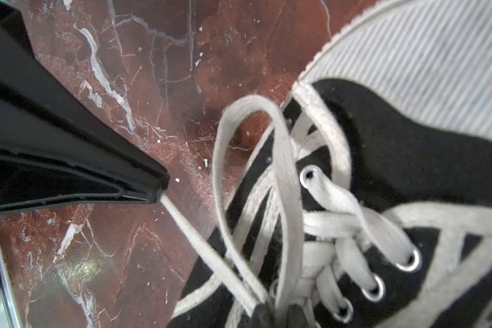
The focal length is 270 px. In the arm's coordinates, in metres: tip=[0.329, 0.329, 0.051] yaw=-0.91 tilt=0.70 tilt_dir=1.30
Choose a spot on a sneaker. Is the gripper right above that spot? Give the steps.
Sneaker: pixel (418, 165)
Going straight down, the gripper lands at: (272, 316)
Gap right in the image ≈ 0.048 m
Gap up in the image ≈ 0.049 m
Image right, in the arm's axes = (cos(yaw), sin(yaw)) = (cos(-0.91), sin(-0.91)) = (0.614, -0.790)
Image up, in the arm's axes = (-sin(yaw), cos(yaw)) = (0.790, 0.614)
Move = gap right * image right + gap up * image up = 0.048 * (0.614, -0.790) + 0.049 * (0.790, 0.614) = (0.068, -0.008) m
New position = tip + move = (0.329, 0.329) + (0.068, -0.008) = (0.397, 0.321) m
Length of the move = sqrt(0.068^2 + (-0.008)^2) = 0.068 m
Lined up (within 0.02 m)? 0.068 >= 0.02, so no
